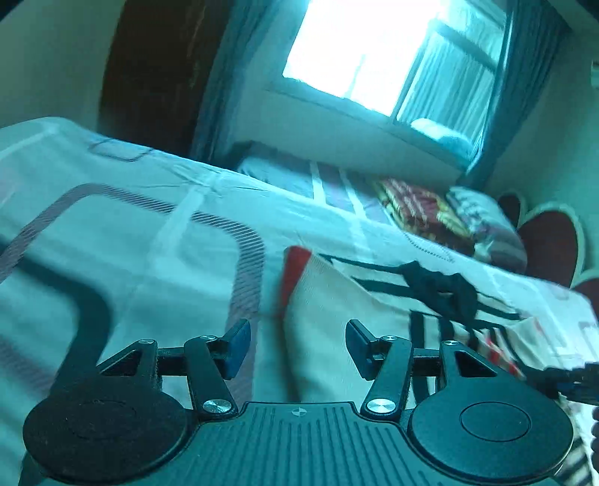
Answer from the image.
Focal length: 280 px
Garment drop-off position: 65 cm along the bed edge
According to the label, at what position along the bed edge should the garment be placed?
The garment should be placed at 65 cm along the bed edge.
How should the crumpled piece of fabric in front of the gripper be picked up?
Pinch a raised fold gently.
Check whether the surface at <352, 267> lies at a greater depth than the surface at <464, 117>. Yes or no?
no
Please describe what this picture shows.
A black two-fingered gripper is positioned before a crumpled striped garment on a bed, with pillows and a bright curtained window in the background.
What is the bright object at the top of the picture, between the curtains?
A window.
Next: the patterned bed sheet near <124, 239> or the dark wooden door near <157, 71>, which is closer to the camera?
the patterned bed sheet
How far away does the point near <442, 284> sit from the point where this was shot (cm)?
33.3cm
